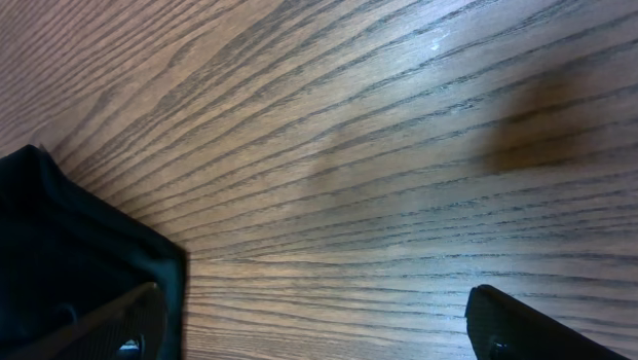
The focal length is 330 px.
**Give me the depth of the spot at <211, 85>. Tell me briefly.**
Roughly 16.7 centimeters from the viewpoint.

**Tell me how far into the scene the spot at <225, 28> sits, measured from the camera. Tell me briefly.**
Maybe 15.3 centimeters.

**Let me check the distance from the spot at <202, 257> to the spot at <211, 85>. Tell me briefly.**
Best guess: 10.8 centimeters.

